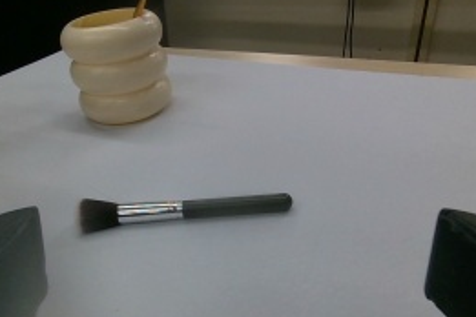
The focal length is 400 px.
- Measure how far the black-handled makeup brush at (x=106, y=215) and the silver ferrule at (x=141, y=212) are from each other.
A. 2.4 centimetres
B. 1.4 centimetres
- A.
